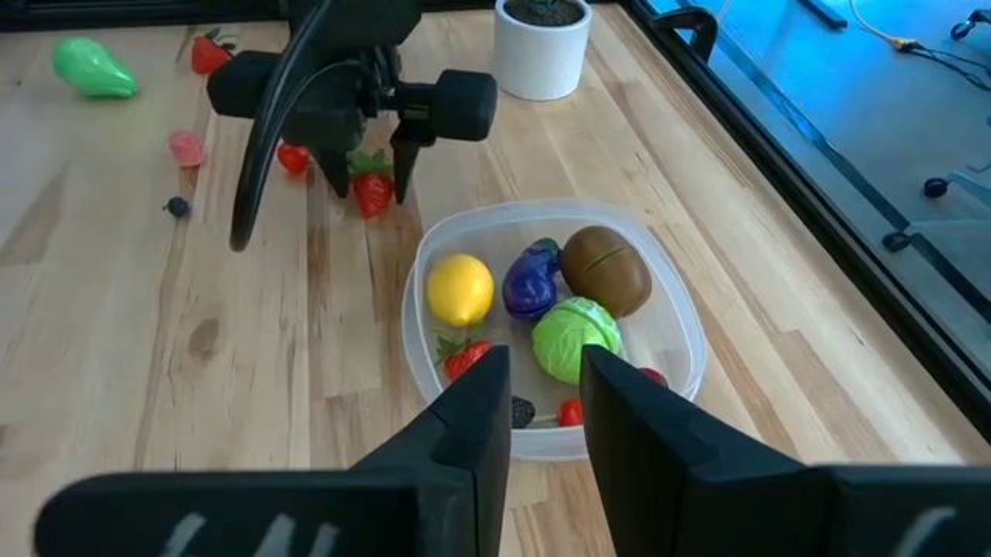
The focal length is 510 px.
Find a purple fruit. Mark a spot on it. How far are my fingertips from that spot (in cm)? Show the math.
Where the fingertips would meet: pixel (551, 367), depth ≈ 10.9 cm
Purple fruit: pixel (531, 279), depth ≈ 31.9 cm
Ahead = object depth − fingertip depth = 31.9 − 10.9 = 21.0 cm
Right of the fingertips ≈ 0.8 cm
Down from the fingertips ≈ -2.0 cm
Straight-line distance = √(ahead² + right² + down²) = √(21.0² + 0.8² + (-2.0)²) = 21.1 cm
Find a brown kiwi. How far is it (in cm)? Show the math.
Pixel: (606, 268)
Edge pixels: (570, 237), (639, 306)
Size in pixels = √((639 − 570)² + (306 − 237)²) = 98 px
Real size ≈ 6.4 cm
Distance = focal length × real size ÷ size in pixels = 510 × 6.4 ÷ 98 = 33.3 cm
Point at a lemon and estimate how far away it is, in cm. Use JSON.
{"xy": [459, 288], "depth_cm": 31.1}
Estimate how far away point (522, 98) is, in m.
0.527
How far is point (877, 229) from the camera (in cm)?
185.1
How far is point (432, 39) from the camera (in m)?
0.593
